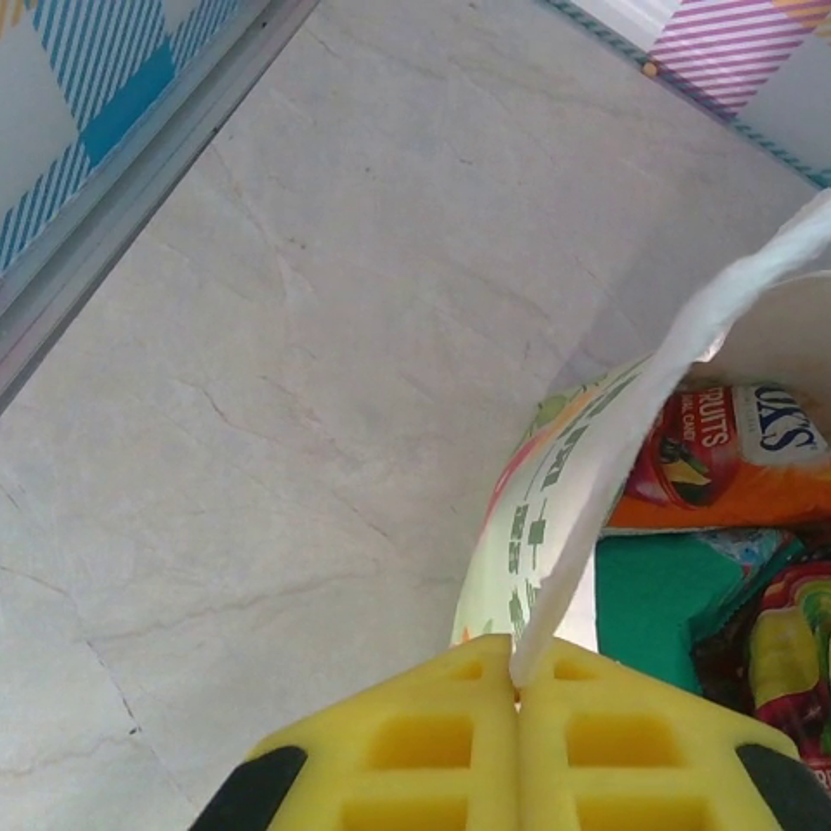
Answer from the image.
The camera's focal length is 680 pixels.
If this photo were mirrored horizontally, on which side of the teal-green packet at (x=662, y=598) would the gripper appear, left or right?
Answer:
right
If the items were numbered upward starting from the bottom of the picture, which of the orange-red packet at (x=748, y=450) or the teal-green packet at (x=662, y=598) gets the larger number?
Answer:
the orange-red packet
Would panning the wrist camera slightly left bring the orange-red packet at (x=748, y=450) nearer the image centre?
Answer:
no
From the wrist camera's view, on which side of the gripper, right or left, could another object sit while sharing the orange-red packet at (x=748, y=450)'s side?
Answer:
right
